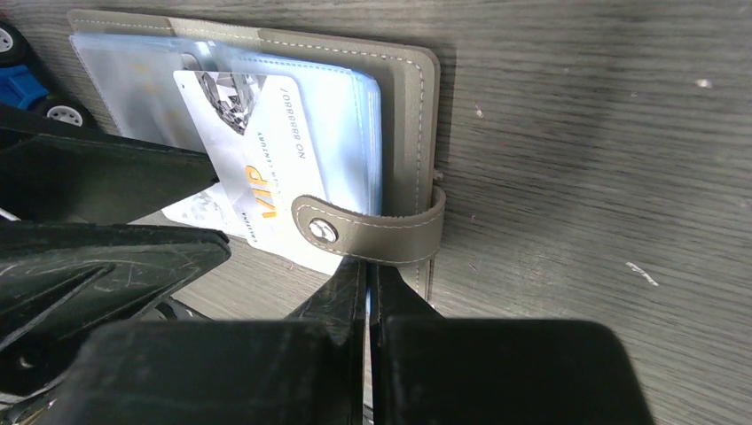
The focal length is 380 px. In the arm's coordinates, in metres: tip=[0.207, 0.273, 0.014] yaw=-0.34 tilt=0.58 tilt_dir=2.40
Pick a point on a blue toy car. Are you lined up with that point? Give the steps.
Blue toy car: pixel (24, 93)
Going straight down, the gripper lands at: (377, 248)
Gap right in the image ≈ -0.204 m
Gap up in the image ≈ 0.031 m
Image right, in the arm's axes = (cos(yaw), sin(yaw)) = (cos(-0.34), sin(-0.34)) = (0.943, -0.333)
Image up, in the arm's axes = (-sin(yaw), cos(yaw)) = (0.333, 0.943)
Move = gap right × image right + gap up × image up = -0.204 × (0.943, -0.333) + 0.031 × (0.333, 0.943) = (-0.182, 0.097) m
New position = tip + move = (0.207, 0.273) + (-0.182, 0.097) = (0.025, 0.370) m
Distance to move = √((-0.182)² + 0.097²) = 0.206 m
Lined up (within 0.02 m)? 0.206 ≥ 0.02, so no
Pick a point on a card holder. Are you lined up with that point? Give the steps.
Card holder: pixel (403, 65)
Going straight down, the gripper lands at: (377, 248)
Gap right in the image ≈ 0.011 m
Gap up in the image ≈ 0.075 m
Image right, in the arm's axes = (cos(yaw), sin(yaw)) = (cos(-0.34), sin(-0.34)) = (0.943, -0.333)
Image up, in the arm's axes = (-sin(yaw), cos(yaw)) = (0.333, 0.943)
Move = gap right × image right + gap up × image up = 0.011 × (0.943, -0.333) + 0.075 × (0.333, 0.943) = (0.035, 0.067) m
New position = tip + move = (0.207, 0.273) + (0.035, 0.067) = (0.242, 0.340) m
Distance to move = √(0.035² + 0.067²) = 0.076 m
Lined up (within 0.02 m)? 0.076 ≥ 0.02, so no
